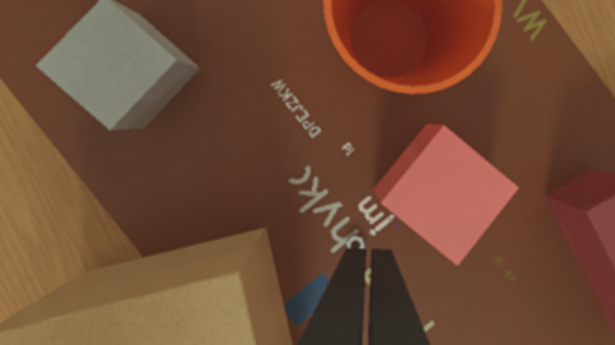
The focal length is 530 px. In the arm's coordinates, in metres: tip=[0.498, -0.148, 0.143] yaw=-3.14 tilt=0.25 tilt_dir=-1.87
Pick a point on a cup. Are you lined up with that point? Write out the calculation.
Cup: pixel (412, 3)
Spot straight below the gripper: (347, 170)
Error right in the image ≈ 0.034 m
Error up in the image ≈ 0.102 m
Image right, in the arm's axes = (cos(yaw), sin(yaw)) = (cos(-3.14), sin(-3.14)) = (-1.000, -0.002)
Image up, in the arm's axes = (-sin(yaw), cos(yaw)) = (0.002, -1.000)
Move = error right · image right + error up · image up = 0.034 · (-1.000, -0.002) + 0.102 · (0.002, -1.000) = (-0.034, -0.102) m
New position = tip + move = (0.498, -0.148) + (-0.034, -0.102) = (0.464, -0.250) m
Distance to move = √((-0.034)² + (-0.102)²) = 0.108 m
Lined up (within 0.02 m)? 0.108 ≥ 0.02, so no
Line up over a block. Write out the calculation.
Block: pixel (117, 67)
Spot straight below the gripper: (347, 170)
Error right in the image ≈ -0.118 m
Error up in the image ≈ 0.053 m
Image right, in the arm's axes = (cos(yaw), sin(yaw)) = (cos(-3.14), sin(-3.14)) = (-1.000, -0.002)
Image up, in the arm's axes = (-sin(yaw), cos(yaw)) = (0.002, -1.000)
Move = error right · image right + error up · image up = -0.118 · (-1.000, -0.002) + 0.053 · (0.002, -1.000) = (0.118, -0.053) m
New position = tip + move = (0.498, -0.148) + (0.118, -0.053) = (0.616, -0.201) m
Distance to move = √(0.118² + (-0.053)²) = 0.129 m
Lined up before the move (within 0.02 m)? 0.129 ≥ 0.02, so no
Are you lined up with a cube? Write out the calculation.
Cube: pixel (445, 191)
Spot straight below the gripper: (347, 170)
Error right in the image ≈ 0.049 m
Error up in the image ≈ -0.003 m
Image right, in the arm's axes = (cos(yaw), sin(yaw)) = (cos(-3.14), sin(-3.14)) = (-1.000, -0.002)
Image up, in the arm's axes = (-sin(yaw), cos(yaw)) = (0.002, -1.000)
Move = error right · image right + error up · image up = 0.049 · (-1.000, -0.002) + (-0.003) · (0.002, -1.000) = (-0.049, 0.003) m
New position = tip + move = (0.498, -0.148) + (-0.049, 0.003) = (0.449, -0.145) m
Distance to move = √((-0.049)² + 0.003²) = 0.049 m
Lined up (within 0.02 m)? 0.049 ≥ 0.02, so no
